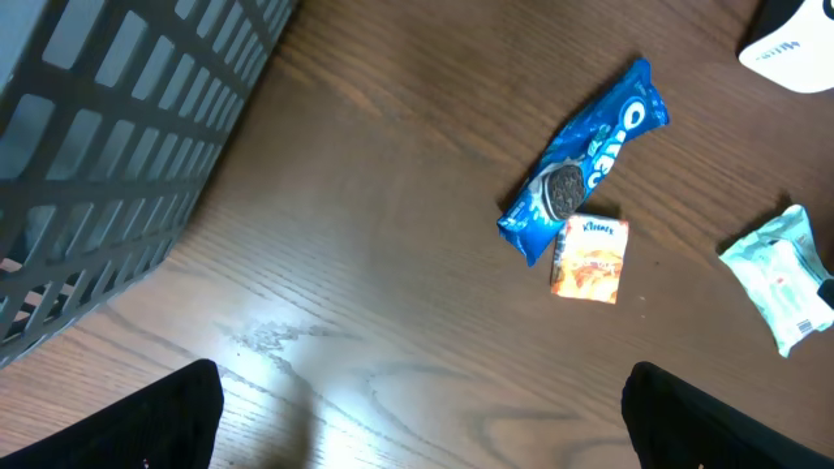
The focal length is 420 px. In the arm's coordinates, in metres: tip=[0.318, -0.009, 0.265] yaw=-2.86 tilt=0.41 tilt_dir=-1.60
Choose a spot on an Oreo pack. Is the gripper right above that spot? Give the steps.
Oreo pack: at (587, 145)
Going straight down, the gripper lands at: (375, 253)
Gap right in the image: about 0.173 m
Gap up in the image: about 0.094 m
Image right, in the arm's axes = (cos(yaw), sin(yaw)) = (cos(-2.86), sin(-2.86)) = (-0.961, -0.278)
Image up, in the arm's axes = (-sin(yaw), cos(yaw)) = (0.278, -0.961)
Move = gap right * image right + gap up * image up = 0.173 * (-0.961, -0.278) + 0.094 * (0.278, -0.961) = (-0.140, -0.138) m
Target = tip + move = (0.318, -0.009) + (-0.140, -0.138) = (0.178, -0.147) m
Distance to move = sqrt((-0.140)^2 + (-0.138)^2) = 0.197 m
Lined up (within 0.02 m)? 0.197 >= 0.02, so no
